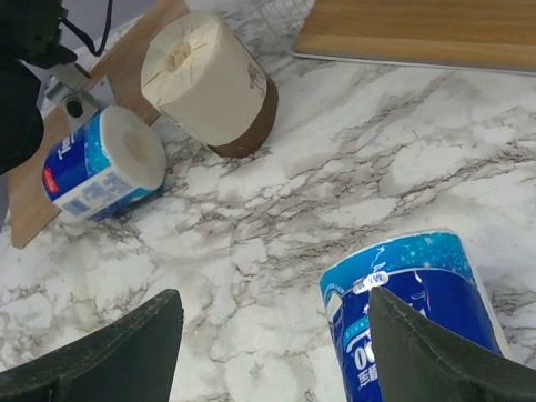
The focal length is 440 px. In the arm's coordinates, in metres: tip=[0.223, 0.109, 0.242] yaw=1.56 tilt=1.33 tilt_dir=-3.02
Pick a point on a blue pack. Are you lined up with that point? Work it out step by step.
Blue pack: pixel (425, 267)
Spot straight below the gripper: (433, 372)
Error right in the picture ≈ 0.026 m
Error up in the picture ≈ 0.048 m
Picture right, in the arm's axes = (cos(yaw), sin(yaw)) = (cos(1.56), sin(1.56)) = (0.011, 1.000)
Picture up, in the arm's axes = (-sin(yaw), cos(yaw)) = (-1.000, 0.011)
Move = error right × picture right + error up × picture up = 0.026 × (0.011, 1.000) + 0.048 × (-1.000, 0.011) = (-0.048, 0.027) m
Goal = tip + move = (0.223, 0.109) + (-0.048, 0.027) = (0.175, 0.136) m
Length of the move = √((-0.048)² + 0.027²) = 0.055 m
Lined up (within 0.02 m)? 0.055 ≥ 0.02, so no
